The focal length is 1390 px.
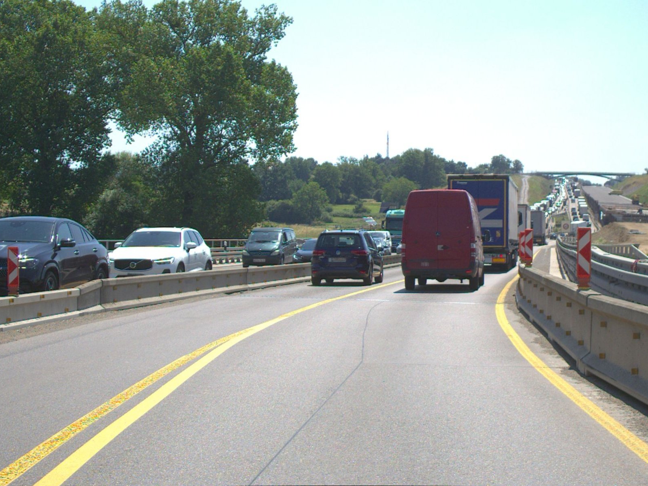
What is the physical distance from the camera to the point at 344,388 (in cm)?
1290

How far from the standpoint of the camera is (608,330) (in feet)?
44.5

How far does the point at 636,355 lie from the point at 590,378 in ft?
5.40

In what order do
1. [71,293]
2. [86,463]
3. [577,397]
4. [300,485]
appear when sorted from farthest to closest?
[71,293] → [577,397] → [86,463] → [300,485]

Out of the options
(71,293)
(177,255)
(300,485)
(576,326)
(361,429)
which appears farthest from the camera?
(177,255)

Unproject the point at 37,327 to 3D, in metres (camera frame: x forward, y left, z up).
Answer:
(19.77, 4.08, -1.19)

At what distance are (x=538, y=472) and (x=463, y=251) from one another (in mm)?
26506

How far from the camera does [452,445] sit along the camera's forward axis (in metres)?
9.65

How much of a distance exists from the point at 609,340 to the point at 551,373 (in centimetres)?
106

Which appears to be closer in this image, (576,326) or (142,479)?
(142,479)

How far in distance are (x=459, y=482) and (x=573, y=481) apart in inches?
28.5

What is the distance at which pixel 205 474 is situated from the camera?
27.7 feet

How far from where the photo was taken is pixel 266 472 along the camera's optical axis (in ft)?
27.8

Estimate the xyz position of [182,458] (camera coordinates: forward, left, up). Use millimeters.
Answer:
(8996, 917, -1384)

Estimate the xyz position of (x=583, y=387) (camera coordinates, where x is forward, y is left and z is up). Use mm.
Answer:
(13316, -2496, -1381)

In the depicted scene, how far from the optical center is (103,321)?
71.4 ft

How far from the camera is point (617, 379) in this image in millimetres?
12930

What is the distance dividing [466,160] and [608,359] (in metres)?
45.2

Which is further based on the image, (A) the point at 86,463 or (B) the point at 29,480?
(A) the point at 86,463

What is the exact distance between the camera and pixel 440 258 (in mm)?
35273

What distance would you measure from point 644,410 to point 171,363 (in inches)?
221

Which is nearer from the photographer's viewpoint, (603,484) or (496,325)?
(603,484)

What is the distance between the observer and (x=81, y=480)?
27.0 ft
